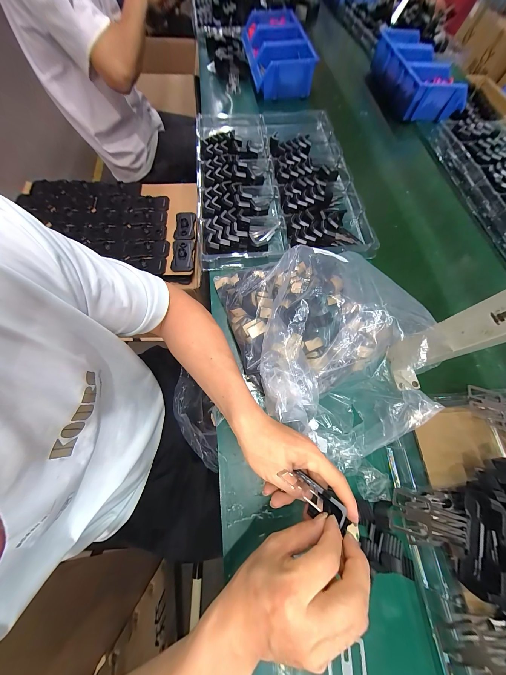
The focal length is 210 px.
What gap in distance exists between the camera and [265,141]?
568 mm

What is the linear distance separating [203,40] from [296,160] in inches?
28.05

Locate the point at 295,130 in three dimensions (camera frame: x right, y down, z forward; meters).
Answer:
(0.126, -0.617, 0.640)

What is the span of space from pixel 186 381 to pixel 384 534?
0.404 metres

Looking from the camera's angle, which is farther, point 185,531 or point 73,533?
point 185,531

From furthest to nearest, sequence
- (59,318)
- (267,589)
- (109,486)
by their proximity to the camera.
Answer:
1. (109,486)
2. (59,318)
3. (267,589)

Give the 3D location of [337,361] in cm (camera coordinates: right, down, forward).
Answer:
(12.6, 3.5, 32.0)

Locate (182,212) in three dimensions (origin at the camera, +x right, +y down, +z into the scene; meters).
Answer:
(-0.216, -0.384, 0.658)

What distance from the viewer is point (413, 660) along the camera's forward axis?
9.71 inches

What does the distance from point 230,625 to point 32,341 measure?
30.9 centimetres

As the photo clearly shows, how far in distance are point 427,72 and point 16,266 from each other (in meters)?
1.183

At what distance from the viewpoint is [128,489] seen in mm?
370

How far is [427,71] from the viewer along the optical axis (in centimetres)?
67.1

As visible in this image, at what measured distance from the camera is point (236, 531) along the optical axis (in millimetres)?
288

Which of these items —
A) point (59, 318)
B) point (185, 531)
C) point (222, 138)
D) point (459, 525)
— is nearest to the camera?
point (59, 318)

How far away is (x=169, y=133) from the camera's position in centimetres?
84.1

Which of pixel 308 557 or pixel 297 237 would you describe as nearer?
pixel 308 557

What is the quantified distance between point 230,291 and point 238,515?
0.334 metres

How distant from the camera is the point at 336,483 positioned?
0.242m

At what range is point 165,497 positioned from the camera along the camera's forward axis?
0.427m

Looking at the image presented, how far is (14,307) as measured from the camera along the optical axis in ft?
0.588

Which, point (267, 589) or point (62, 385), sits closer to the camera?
point (267, 589)

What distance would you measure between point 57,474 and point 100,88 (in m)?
0.991
